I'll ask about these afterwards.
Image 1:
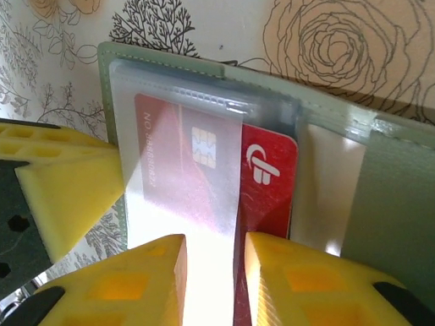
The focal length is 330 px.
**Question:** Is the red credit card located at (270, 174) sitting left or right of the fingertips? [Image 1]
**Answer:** right

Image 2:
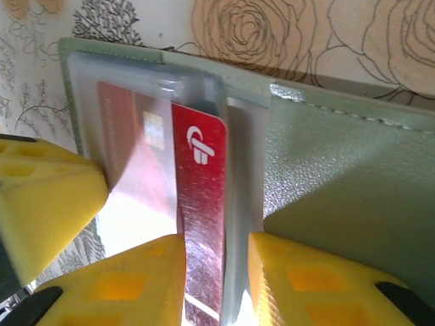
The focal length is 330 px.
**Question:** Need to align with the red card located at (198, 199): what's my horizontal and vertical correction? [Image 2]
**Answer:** left: 5 millimetres, up: 13 millimetres

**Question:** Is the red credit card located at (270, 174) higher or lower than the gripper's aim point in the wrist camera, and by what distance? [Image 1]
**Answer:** up: 26 millimetres

